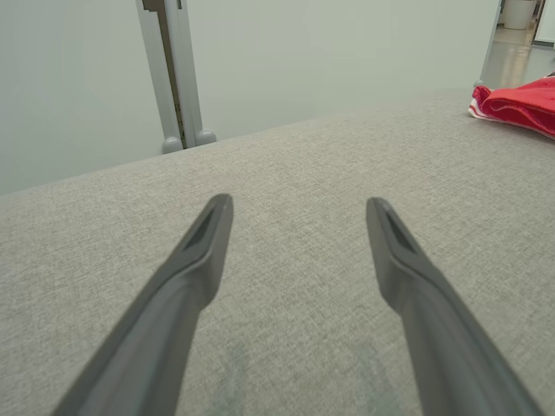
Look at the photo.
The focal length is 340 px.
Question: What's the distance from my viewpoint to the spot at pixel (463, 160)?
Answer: 26 cm

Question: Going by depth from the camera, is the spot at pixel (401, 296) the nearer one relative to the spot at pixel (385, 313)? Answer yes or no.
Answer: yes

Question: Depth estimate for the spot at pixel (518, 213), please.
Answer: 20 cm

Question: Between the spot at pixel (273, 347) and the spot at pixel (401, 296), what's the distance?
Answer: 7 cm

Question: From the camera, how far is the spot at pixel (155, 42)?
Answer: 59 cm

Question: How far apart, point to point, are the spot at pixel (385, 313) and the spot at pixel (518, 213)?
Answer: 13 cm

